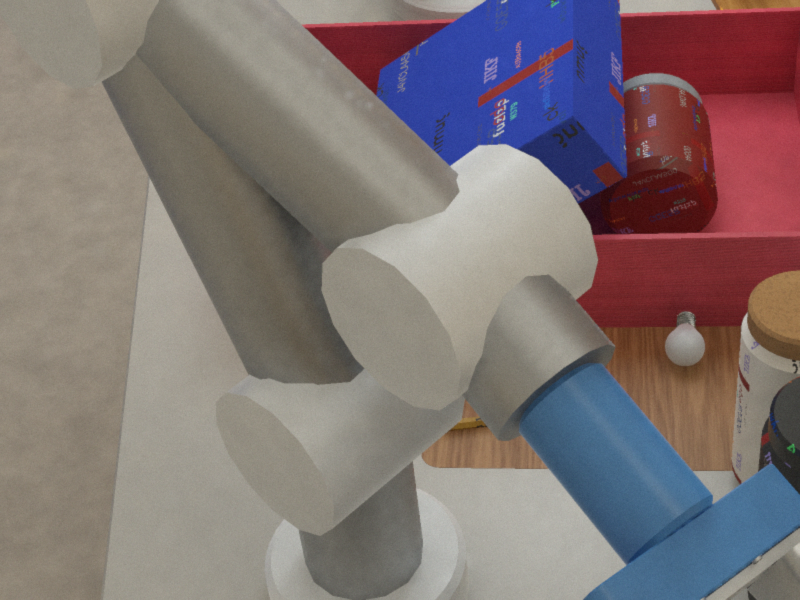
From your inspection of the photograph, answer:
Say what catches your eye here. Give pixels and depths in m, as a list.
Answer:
- bulb [685, 341]: 0.965 m

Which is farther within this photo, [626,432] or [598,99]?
[598,99]

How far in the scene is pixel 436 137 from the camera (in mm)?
1038

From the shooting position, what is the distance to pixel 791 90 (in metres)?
1.181

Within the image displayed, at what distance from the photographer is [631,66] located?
1.178 m

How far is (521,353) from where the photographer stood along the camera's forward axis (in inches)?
25.63

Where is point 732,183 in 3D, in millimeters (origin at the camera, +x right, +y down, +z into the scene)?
(237, -83, 1107)

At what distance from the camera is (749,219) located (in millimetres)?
1076

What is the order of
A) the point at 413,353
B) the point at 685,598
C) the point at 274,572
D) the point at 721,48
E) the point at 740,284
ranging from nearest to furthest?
the point at 685,598 → the point at 413,353 → the point at 274,572 → the point at 740,284 → the point at 721,48

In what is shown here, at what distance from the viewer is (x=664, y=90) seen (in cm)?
106.7

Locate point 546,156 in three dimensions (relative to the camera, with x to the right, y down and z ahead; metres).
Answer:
(0.090, -0.088, 0.956)

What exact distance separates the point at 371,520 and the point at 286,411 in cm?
9.4

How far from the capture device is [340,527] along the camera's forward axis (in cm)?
78.6

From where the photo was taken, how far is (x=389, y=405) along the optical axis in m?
0.742

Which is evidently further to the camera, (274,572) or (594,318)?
(594,318)

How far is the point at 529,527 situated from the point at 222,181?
0.315 metres

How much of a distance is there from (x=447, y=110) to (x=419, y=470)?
0.850 feet

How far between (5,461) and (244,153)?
1.569 metres
